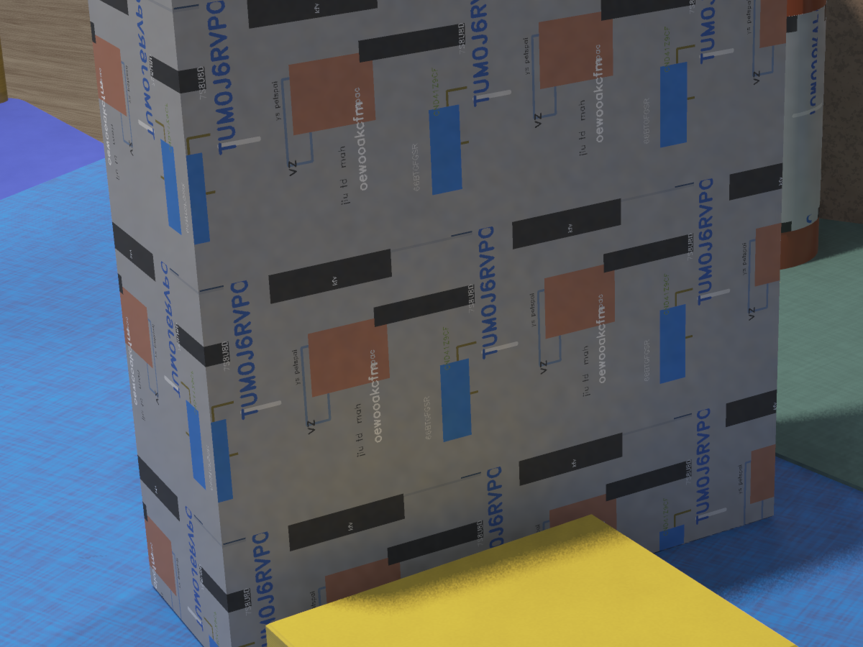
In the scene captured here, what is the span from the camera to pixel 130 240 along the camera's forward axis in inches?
19.71

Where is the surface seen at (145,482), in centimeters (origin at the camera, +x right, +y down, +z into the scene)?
(-7.8, 4.3, 53.5)

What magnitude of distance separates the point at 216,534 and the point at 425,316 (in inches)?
2.96

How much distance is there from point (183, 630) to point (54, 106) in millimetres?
3301

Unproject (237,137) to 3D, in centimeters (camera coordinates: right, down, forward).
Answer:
(-4.5, -4.3, 45.4)

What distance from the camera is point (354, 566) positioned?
0.508 m

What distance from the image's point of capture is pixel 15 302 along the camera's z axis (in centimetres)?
76.4

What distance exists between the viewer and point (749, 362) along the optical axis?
1.806ft

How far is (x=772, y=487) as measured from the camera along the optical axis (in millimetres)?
570

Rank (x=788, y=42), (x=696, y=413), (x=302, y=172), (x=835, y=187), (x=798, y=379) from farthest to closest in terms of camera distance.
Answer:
(x=835, y=187)
(x=788, y=42)
(x=798, y=379)
(x=696, y=413)
(x=302, y=172)

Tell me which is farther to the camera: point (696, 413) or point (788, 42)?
point (788, 42)

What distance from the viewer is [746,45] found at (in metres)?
0.515

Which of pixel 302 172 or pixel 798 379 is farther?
pixel 798 379

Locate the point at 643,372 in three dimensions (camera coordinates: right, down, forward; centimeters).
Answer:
(5.7, 1.3, 53.4)

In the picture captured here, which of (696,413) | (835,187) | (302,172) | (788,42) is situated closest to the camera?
(302,172)

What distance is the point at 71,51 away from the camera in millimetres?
4124

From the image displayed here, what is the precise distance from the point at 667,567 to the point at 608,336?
6.6cm

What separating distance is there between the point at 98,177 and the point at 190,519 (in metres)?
0.431

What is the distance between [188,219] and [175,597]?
0.125 meters

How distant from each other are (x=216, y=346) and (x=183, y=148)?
0.163 ft

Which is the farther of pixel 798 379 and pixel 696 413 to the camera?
pixel 798 379

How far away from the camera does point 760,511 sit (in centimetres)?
57.1

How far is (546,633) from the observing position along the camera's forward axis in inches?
18.44
